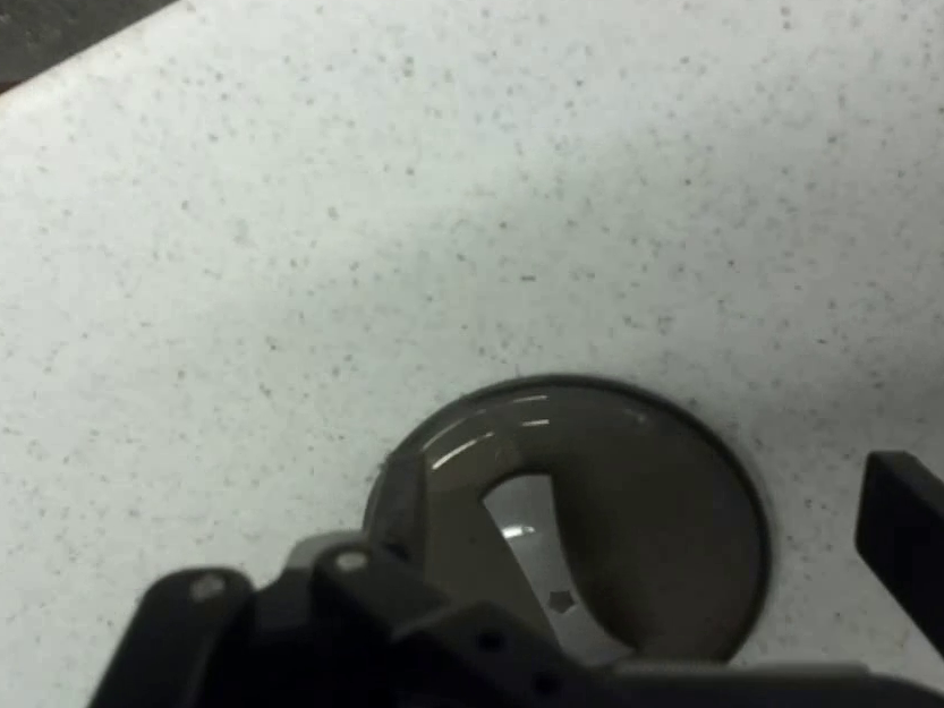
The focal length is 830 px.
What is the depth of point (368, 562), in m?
0.116
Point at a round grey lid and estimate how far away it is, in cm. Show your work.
Pixel: (580, 518)
Edges: (416, 430), (762, 598)
Span in the image = √((762 - 416)² + (598 - 430)²) = 385 px
Actual span ≈ 10.5 cm
Depth = focal length × actual span / span in the image = 830 × 10.5 / 385 = 22.6 cm
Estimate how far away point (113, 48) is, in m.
0.196
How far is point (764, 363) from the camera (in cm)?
20.9
